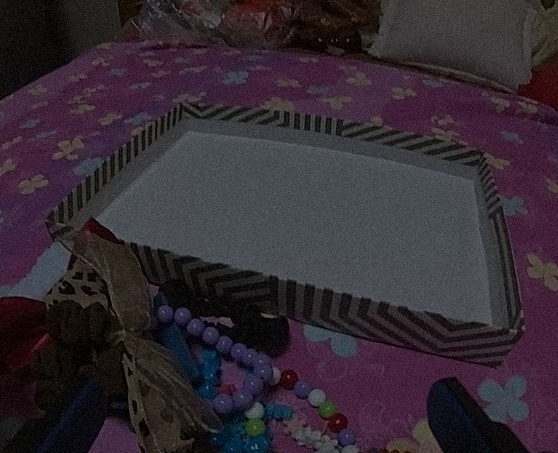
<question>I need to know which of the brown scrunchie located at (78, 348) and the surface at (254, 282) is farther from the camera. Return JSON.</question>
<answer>{"answer": "surface at (254, 282)"}</answer>
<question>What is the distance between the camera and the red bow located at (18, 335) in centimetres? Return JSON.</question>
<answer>{"answer_cm": 18.2}</answer>
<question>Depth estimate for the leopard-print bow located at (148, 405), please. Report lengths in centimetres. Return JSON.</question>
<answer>{"answer_cm": 13.8}</answer>
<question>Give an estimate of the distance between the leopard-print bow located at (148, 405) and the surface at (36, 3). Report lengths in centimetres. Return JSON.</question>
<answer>{"answer_cm": 157.6}</answer>
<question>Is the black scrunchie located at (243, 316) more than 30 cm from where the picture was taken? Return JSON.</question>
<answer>{"answer": false}</answer>
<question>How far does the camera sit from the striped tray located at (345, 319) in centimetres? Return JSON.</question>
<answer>{"answer_cm": 21.4}</answer>
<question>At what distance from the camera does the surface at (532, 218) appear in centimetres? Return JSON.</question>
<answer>{"answer_cm": 32.3}</answer>
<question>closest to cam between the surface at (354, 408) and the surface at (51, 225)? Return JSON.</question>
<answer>{"answer": "surface at (354, 408)"}</answer>
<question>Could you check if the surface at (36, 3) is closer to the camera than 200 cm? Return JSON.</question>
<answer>{"answer": true}</answer>
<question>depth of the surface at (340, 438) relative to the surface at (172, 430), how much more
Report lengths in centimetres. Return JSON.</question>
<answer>{"answer_cm": 3.8}</answer>
